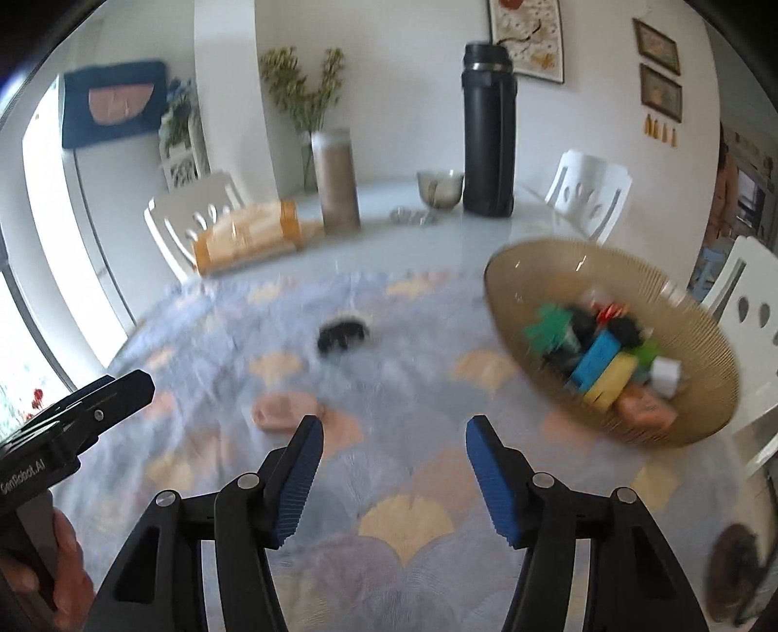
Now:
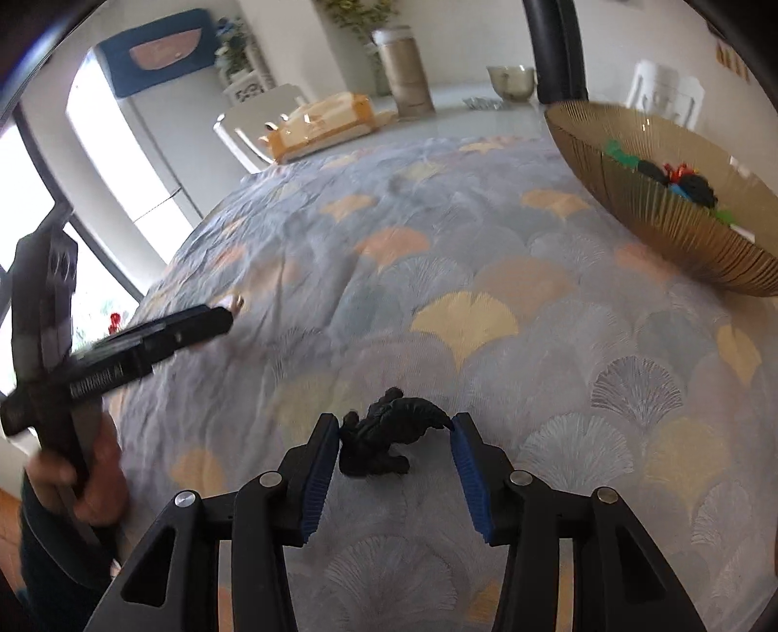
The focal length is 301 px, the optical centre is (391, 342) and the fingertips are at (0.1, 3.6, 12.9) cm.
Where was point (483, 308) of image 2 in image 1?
[420, 511]
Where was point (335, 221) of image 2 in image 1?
[266, 388]
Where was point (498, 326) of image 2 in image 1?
[435, 527]
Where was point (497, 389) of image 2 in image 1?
[439, 581]
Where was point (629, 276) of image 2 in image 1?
[553, 450]
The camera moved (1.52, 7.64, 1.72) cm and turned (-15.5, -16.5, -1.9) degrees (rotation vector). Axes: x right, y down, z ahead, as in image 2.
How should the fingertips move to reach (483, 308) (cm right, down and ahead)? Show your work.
Same point in image 1: (420, 511)
Lens distortion: too large to triangulate
Estimated depth ≈ 15.6 cm
Right of the camera ≈ 5.0 cm
Down from the camera ≈ -1.8 cm
From the fingertips = (right, down, depth) - fingertips = (5.0, -1.8, 15.6) - (0.1, 3.6, 12.9) = (4.9, -5.4, 2.7) cm
If I closed now, would that point be between the fingertips? no
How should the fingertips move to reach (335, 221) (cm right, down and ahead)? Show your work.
Same point in image 1: (266, 388)
Lens distortion: too large to triangulate
Estimated depth ≈ 24.9 cm
Right of the camera ≈ -4.9 cm
Down from the camera ≈ -10.7 cm
From the fingertips = (right, down, depth) - fingertips = (-4.9, -10.7, 24.9) - (0.1, 3.6, 12.9) = (-5.0, -14.3, 12.0) cm
If I closed now, would that point be between the fingertips? no
